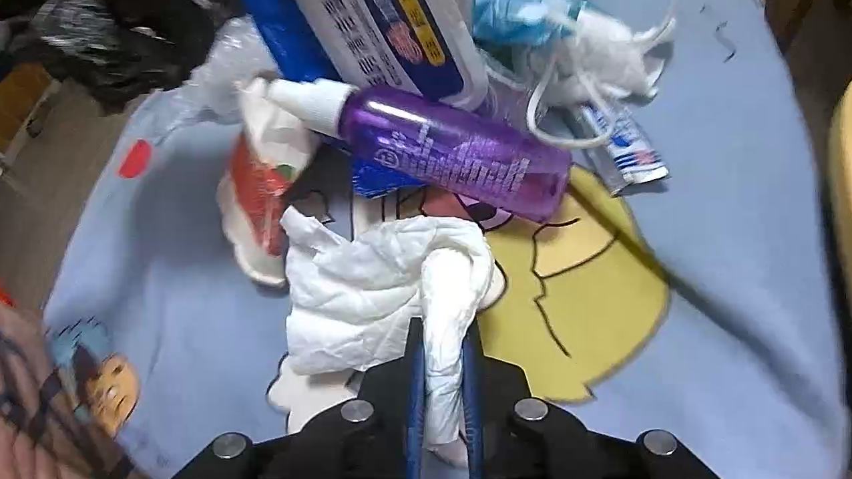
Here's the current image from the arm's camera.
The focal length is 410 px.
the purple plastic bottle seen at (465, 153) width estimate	1.1 inches
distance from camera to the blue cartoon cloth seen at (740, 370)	4.4 inches
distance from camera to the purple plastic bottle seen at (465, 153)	5.7 inches
